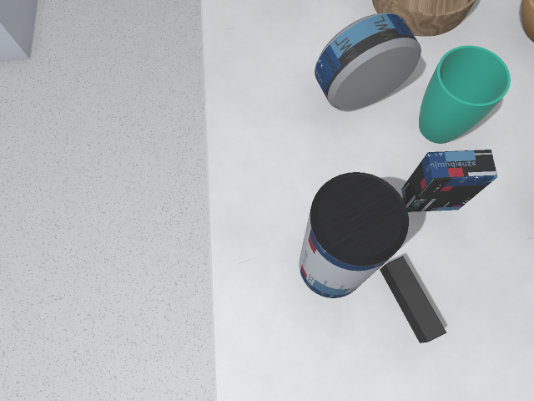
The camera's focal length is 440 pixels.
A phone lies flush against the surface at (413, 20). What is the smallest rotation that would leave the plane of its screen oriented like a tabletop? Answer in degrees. 88
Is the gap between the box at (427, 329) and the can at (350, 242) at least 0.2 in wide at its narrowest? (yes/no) yes
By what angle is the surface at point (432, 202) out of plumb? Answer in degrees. 0
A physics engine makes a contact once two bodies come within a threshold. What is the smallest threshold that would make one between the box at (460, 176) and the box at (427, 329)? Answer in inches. 1.7
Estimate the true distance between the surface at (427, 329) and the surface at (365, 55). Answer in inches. 8.2
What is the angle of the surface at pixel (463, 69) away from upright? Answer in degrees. 3
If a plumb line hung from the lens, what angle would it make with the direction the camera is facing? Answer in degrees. 20
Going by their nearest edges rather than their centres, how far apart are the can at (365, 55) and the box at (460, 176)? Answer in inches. 3.3
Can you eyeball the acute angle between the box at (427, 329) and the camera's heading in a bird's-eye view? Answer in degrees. 21
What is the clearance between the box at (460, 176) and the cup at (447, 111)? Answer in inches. 1.3
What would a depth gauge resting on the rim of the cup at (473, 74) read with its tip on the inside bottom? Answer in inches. 2.8
